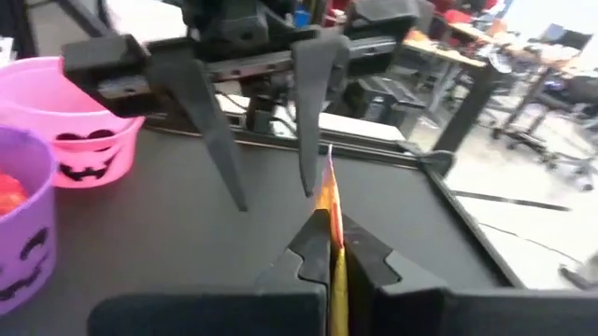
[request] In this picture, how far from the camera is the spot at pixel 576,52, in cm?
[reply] Approximately 358.2 cm.
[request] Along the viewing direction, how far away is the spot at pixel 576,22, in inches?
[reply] Approximately 138.6 in.
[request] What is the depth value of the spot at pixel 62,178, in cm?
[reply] Approximately 35.7 cm.
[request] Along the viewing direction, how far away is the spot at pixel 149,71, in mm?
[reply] Approximately 145 mm.
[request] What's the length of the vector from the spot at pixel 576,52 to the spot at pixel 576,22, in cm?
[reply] Approximately 33.7 cm.
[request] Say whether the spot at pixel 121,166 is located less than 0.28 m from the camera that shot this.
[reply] Nope.
